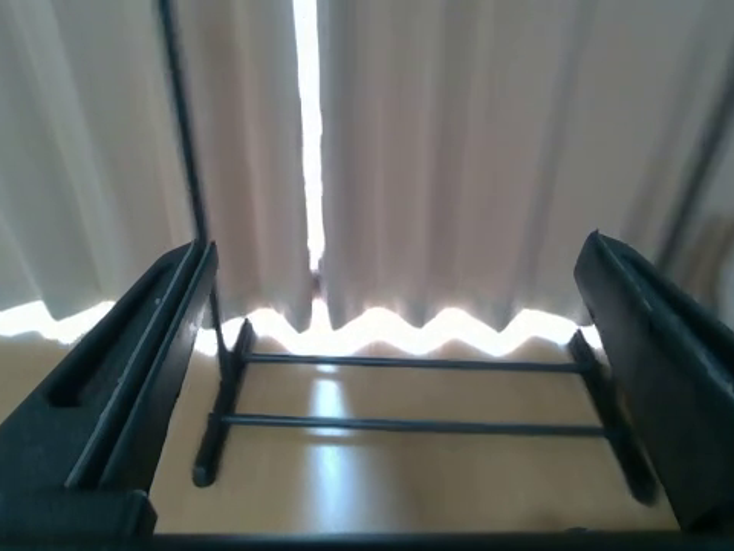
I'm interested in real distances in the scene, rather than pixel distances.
The direct distance between the point at (418,89) and the point at (242,329) works out to 64 centimetres.
Of the point at (35,325) and the point at (557,433), the lower depth value goes to the point at (557,433).
The distance from the point at (557,433) to the point at (155,182) is 92 centimetres.
In camera coordinates, the point at (431,251) has a depth of 104 centimetres.
The point at (155,182) sits deeper in the scene than the point at (418,89), by 15 centimetres.
